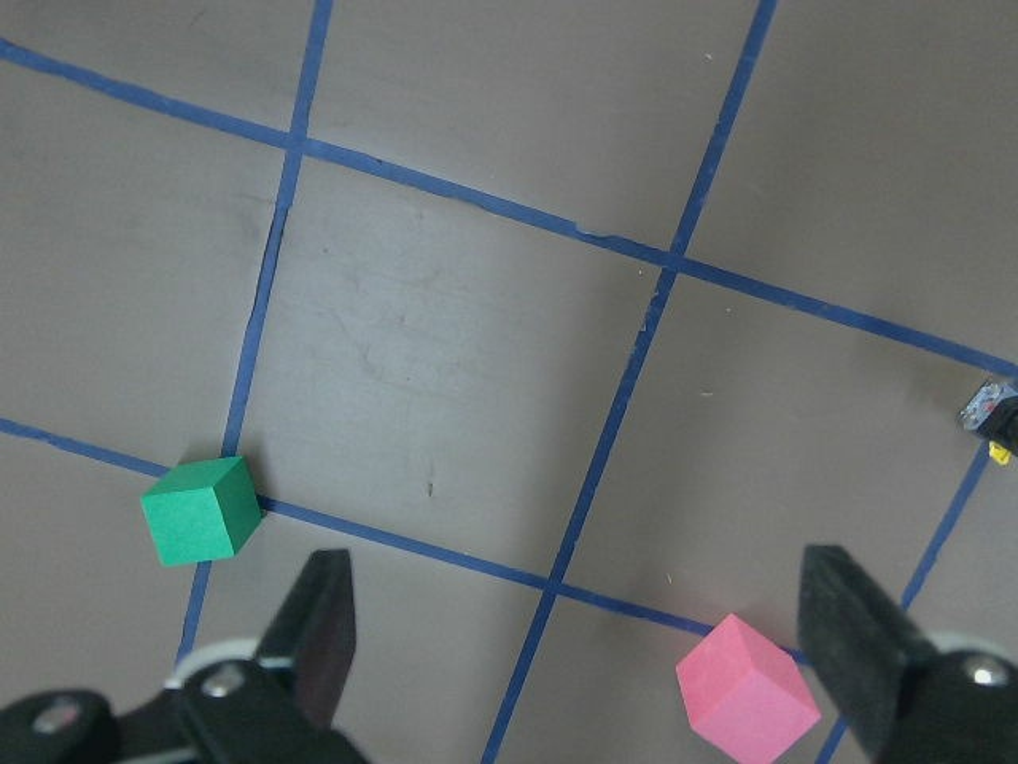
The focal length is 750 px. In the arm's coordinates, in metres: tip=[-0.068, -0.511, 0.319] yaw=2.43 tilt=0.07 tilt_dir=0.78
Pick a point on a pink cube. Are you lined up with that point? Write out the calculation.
Pink cube: at (748, 696)
Where the gripper would land: (554, 306)
Offset right in the image: about 0.117 m
Offset up in the image: about -0.232 m
Image right, in the arm's axes = (cos(yaw), sin(yaw)) = (cos(2.43), sin(2.43)) = (-0.757, 0.653)
Image up, in the arm's axes = (-sin(yaw), cos(yaw)) = (-0.653, -0.757)
Move = offset right * image right + offset up * image up = 0.117 * (-0.757, 0.653) + (-0.232) * (-0.653, -0.757) = (0.063, 0.252) m
Target = tip + move = (-0.068, -0.511) + (0.063, 0.252) = (-0.005, -0.259) m
Length of the move = sqrt(0.063^2 + 0.252^2) = 0.260 m
Lined up (within 0.02 m)? 0.260 >= 0.02, so no
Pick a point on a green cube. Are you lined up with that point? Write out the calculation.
Green cube: at (202, 510)
Where the gripper would land: (554, 306)
Offset right in the image: about -0.212 m
Offset up in the image: about -0.113 m
Image right, in the arm's axes = (cos(yaw), sin(yaw)) = (cos(2.43), sin(2.43)) = (-0.757, 0.653)
Image up, in the arm's axes = (-sin(yaw), cos(yaw)) = (-0.653, -0.757)
Move = offset right * image right + offset up * image up = -0.212 * (-0.757, 0.653) + (-0.113) * (-0.653, -0.757) = (0.234, -0.053) m
Target = tip + move = (-0.068, -0.511) + (0.234, -0.053) = (0.166, -0.564) m
Length of the move = sqrt(0.234^2 + (-0.053)^2) = 0.240 m
Lined up (within 0.02 m)? 0.240 >= 0.02, so no
